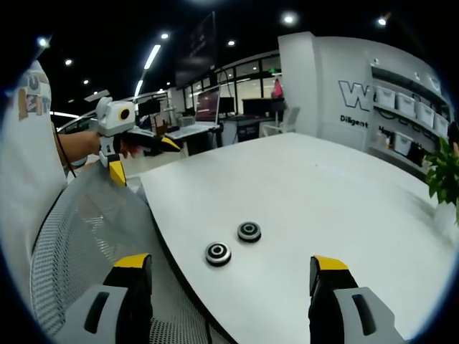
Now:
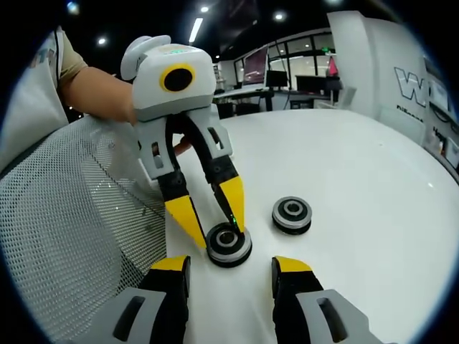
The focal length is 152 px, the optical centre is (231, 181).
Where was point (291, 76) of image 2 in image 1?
[238, 100]
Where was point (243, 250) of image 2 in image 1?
[228, 254]
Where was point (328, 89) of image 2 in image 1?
[273, 111]
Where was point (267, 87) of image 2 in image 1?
[219, 125]
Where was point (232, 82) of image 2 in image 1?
[180, 109]
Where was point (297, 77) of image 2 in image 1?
[243, 100]
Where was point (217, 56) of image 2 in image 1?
[168, 83]
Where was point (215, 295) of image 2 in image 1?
[220, 282]
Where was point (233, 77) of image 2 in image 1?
[182, 104]
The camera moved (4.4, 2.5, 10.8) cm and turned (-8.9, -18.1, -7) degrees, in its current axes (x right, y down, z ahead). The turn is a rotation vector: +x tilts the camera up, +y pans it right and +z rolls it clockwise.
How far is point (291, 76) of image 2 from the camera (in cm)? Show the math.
Match in image 1: (238, 100)
Lens distortion: too large to triangulate
Depth ≈ 288.3 cm
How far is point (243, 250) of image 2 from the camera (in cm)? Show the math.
Match in image 1: (228, 254)
Lens distortion: too large to triangulate
Depth ≈ 11.9 cm
